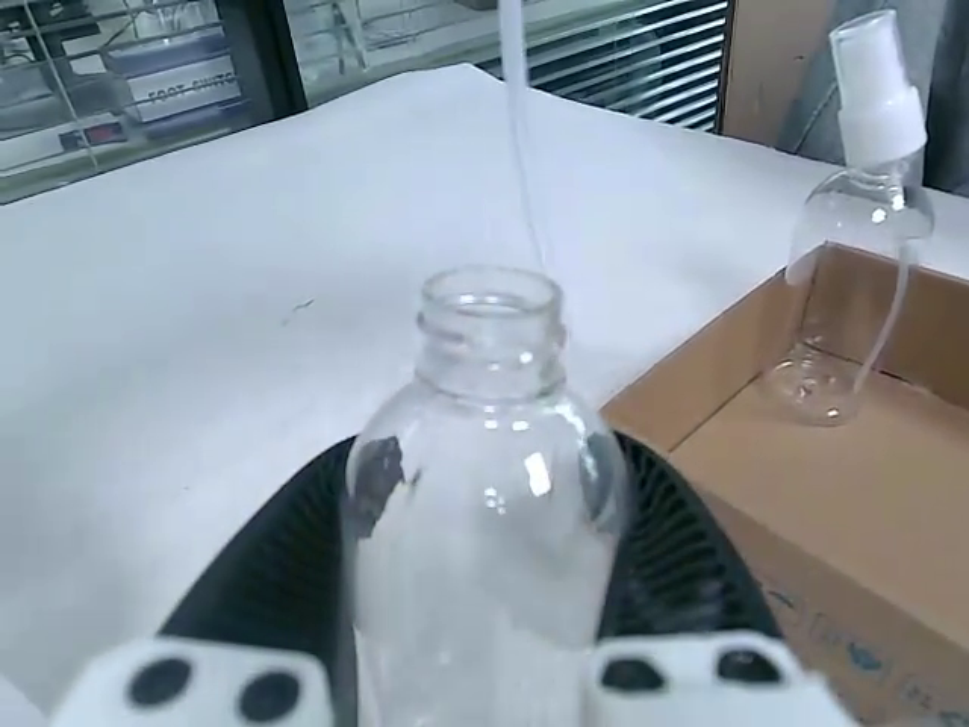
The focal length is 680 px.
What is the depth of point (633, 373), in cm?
31.9
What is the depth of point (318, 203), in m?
0.49
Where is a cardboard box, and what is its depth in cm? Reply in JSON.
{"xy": [845, 518], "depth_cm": 24.4}
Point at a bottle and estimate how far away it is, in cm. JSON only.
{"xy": [869, 208], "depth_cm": 22.6}
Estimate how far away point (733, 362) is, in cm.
27.9
